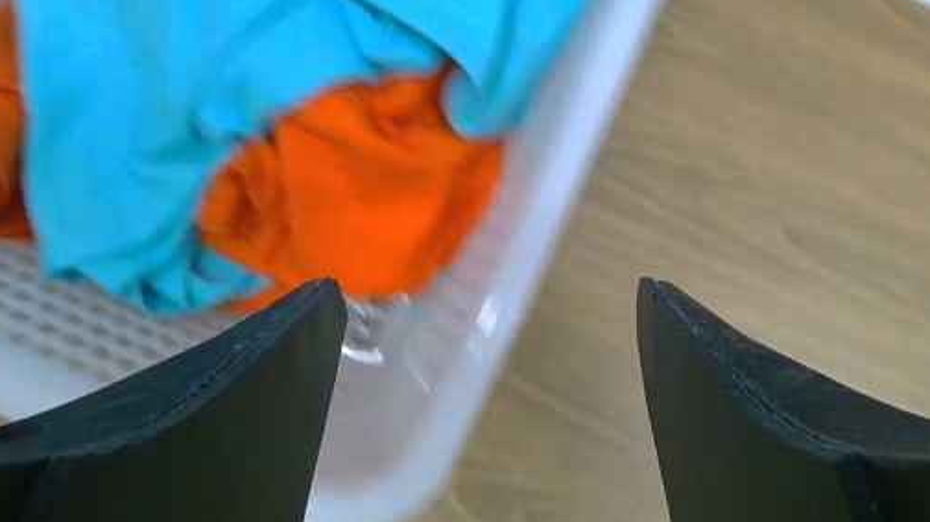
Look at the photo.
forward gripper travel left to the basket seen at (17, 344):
1.3 inches
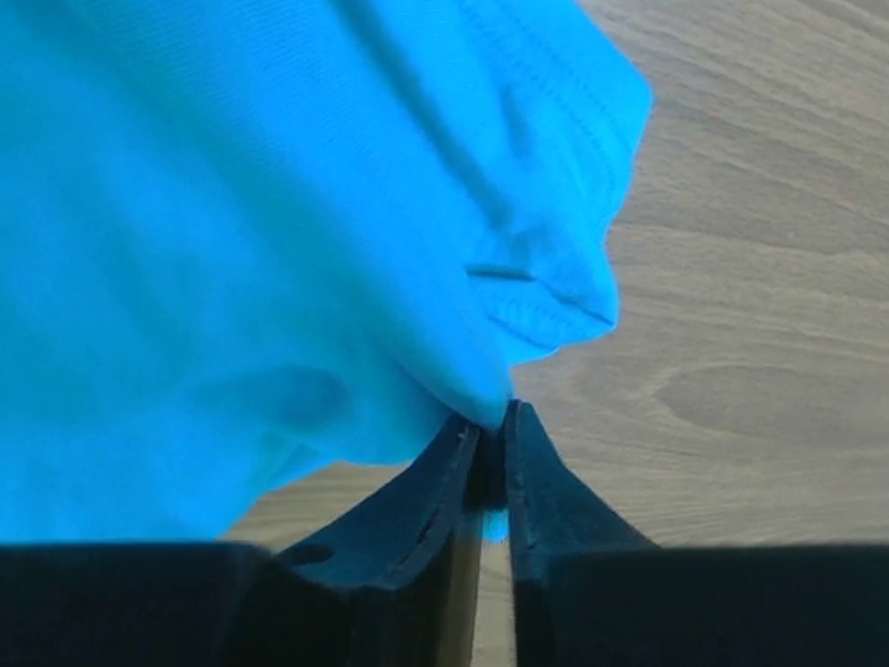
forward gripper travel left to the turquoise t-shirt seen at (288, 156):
1.5 inches
